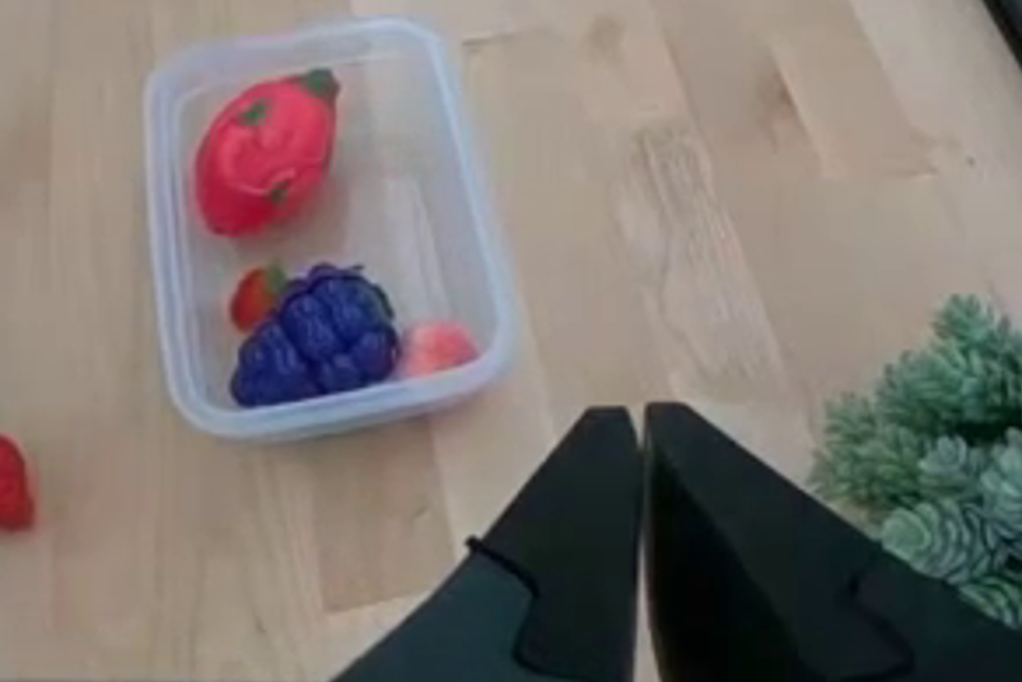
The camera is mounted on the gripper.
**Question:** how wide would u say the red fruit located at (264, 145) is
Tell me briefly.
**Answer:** Close to 52mm.

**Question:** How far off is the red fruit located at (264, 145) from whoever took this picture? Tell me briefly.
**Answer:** Maybe 441mm.

